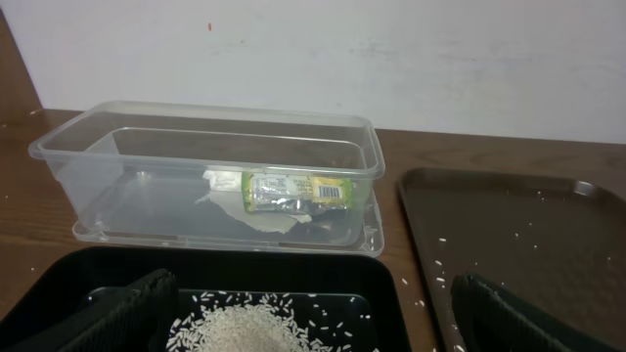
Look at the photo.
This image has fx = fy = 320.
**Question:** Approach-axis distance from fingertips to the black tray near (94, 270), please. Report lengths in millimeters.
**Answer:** Approx. 131 mm

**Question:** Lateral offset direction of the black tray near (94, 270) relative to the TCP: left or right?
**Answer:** Left

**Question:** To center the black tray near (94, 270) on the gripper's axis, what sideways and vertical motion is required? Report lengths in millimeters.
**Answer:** 185 mm to the left, then 115 mm down

